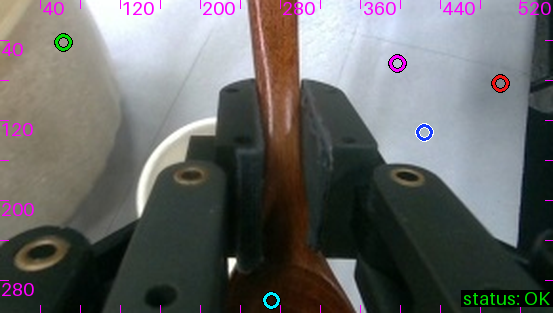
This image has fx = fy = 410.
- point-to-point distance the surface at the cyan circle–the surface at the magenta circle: 21.1 centimetres
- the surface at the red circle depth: 25.2 centimetres
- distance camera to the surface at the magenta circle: 26.1 centimetres
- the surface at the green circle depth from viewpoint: 15.5 centimetres
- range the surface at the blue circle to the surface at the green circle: 18.8 centimetres
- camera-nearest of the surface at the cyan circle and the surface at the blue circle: the surface at the cyan circle
